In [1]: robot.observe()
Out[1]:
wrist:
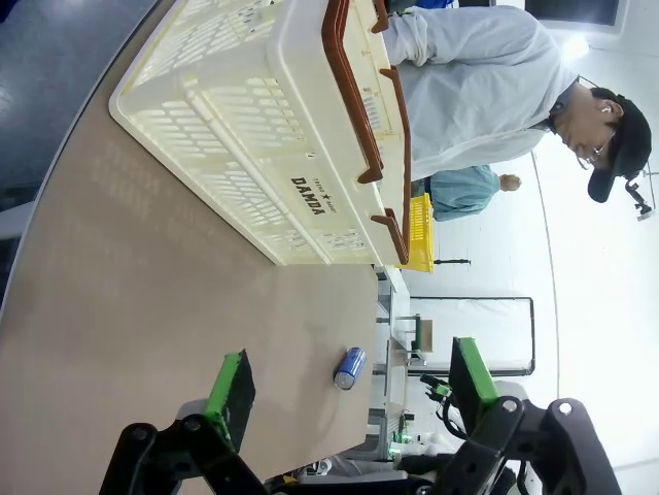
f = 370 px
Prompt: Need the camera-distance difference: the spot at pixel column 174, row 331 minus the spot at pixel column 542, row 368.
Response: Roughly -3400 mm

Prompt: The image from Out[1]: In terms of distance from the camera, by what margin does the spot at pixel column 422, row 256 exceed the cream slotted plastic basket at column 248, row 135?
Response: Roughly 1241 mm

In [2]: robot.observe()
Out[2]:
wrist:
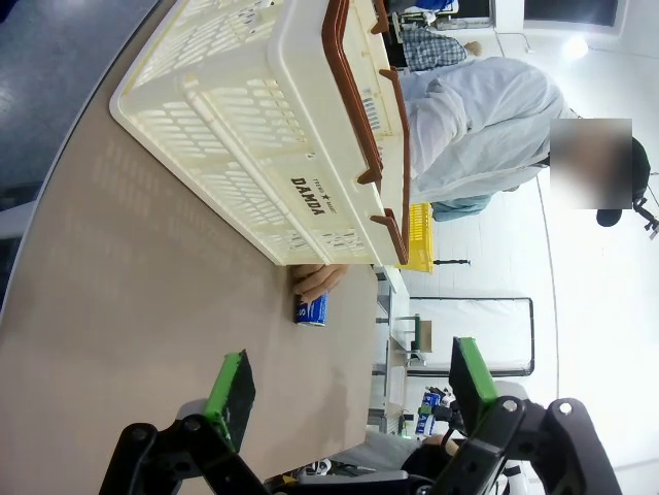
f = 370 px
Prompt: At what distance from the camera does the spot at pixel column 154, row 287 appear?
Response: Roughly 335 mm

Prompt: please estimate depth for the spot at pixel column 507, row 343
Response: Roughly 4050 mm

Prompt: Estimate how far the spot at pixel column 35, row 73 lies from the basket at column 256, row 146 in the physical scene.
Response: Roughly 1123 mm

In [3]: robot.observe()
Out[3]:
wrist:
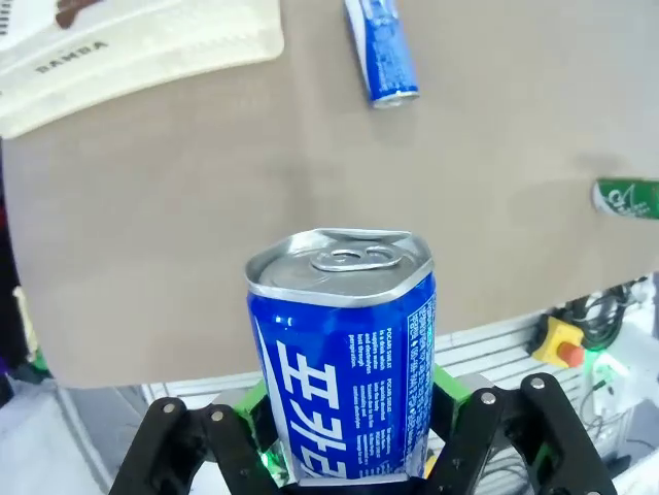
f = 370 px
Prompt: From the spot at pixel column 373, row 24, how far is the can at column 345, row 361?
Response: Roughly 354 mm

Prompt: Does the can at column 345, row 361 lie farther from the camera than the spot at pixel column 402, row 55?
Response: No

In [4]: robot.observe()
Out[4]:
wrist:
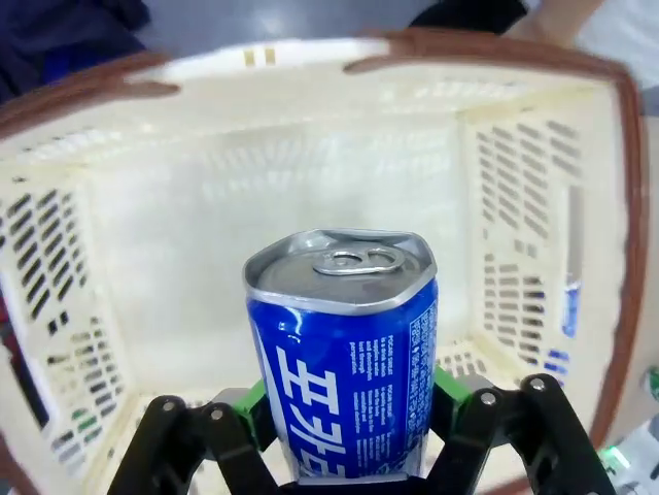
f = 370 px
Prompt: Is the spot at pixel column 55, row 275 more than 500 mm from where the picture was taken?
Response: No

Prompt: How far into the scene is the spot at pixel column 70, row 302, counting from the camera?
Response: Roughly 249 mm

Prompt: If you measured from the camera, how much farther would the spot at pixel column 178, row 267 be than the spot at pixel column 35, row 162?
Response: Roughly 125 mm

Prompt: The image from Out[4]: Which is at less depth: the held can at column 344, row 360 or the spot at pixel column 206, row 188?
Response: The held can at column 344, row 360

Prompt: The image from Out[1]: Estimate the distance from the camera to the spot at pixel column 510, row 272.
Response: Roughly 4337 mm

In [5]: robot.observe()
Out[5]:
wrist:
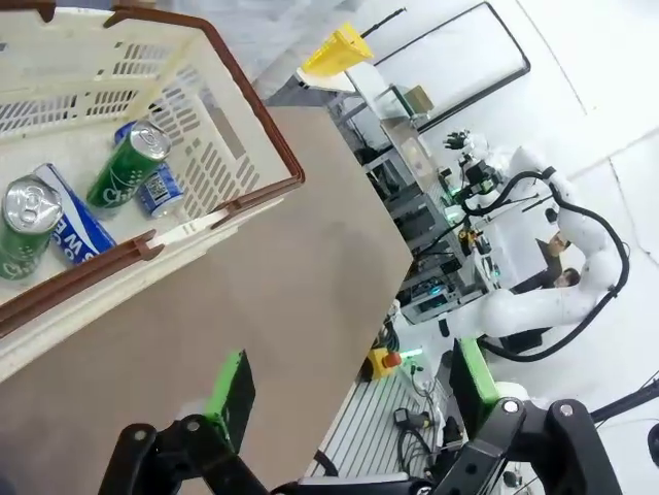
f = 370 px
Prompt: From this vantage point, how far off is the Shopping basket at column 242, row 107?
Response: Roughly 408 mm

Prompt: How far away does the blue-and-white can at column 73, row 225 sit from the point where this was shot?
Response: Roughly 318 mm

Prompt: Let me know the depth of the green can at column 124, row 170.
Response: Roughly 343 mm

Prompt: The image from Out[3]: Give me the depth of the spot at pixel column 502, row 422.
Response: Roughly 98 mm

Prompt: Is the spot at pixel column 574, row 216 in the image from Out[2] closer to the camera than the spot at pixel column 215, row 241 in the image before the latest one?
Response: No

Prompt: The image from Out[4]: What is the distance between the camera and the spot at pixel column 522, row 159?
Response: Roughly 250 mm

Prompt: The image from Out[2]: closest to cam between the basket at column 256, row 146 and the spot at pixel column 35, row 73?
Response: The basket at column 256, row 146

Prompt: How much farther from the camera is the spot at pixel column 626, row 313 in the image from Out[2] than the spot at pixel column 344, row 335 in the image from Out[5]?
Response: 2814 mm

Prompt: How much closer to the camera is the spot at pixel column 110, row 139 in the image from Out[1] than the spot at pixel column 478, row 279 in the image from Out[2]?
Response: 4198 mm

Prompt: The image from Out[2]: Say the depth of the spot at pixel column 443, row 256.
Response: Roughly 4760 mm

